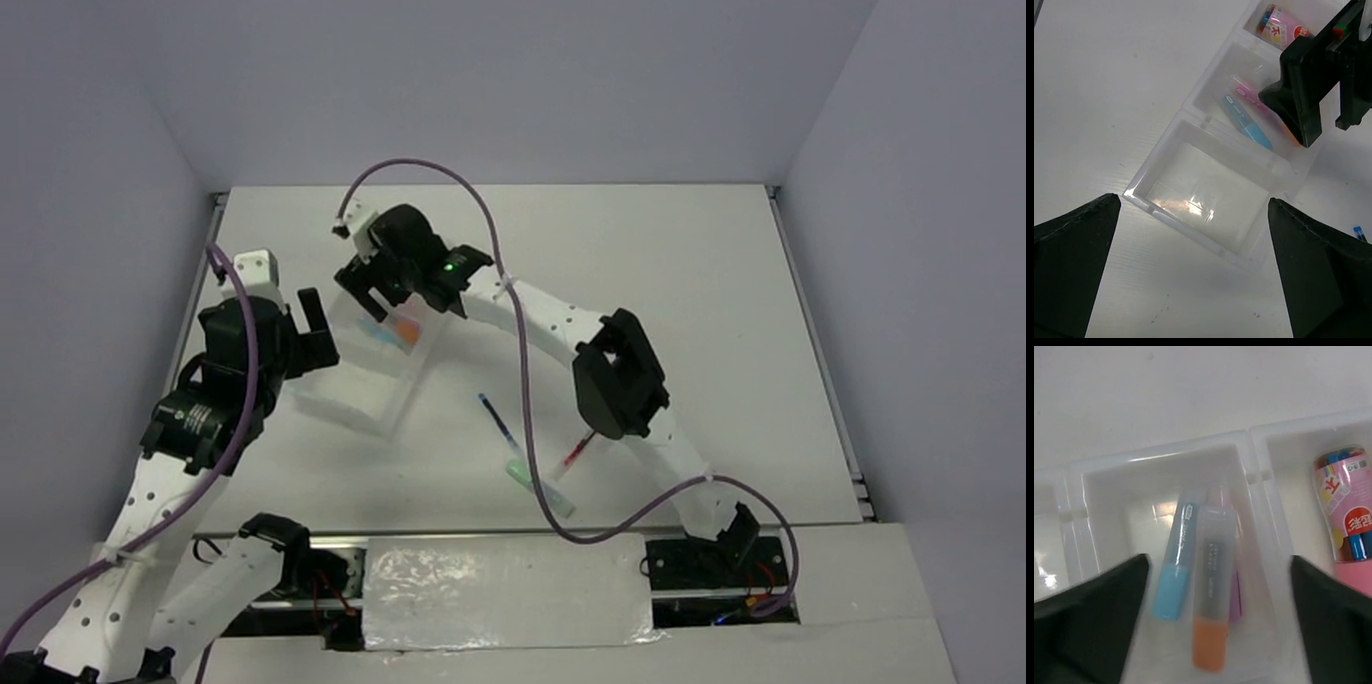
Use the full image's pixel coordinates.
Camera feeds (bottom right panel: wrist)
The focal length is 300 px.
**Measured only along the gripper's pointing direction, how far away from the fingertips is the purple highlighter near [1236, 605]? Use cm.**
2.3 cm.

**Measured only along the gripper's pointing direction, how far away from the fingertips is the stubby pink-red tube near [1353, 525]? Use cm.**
6.9 cm.

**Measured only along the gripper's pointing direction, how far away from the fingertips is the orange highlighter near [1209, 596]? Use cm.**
2.2 cm.

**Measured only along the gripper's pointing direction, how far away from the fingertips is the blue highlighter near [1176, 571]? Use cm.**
4.2 cm.

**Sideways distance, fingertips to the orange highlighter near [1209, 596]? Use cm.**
1.0 cm left.

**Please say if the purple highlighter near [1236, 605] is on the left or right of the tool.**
Right.

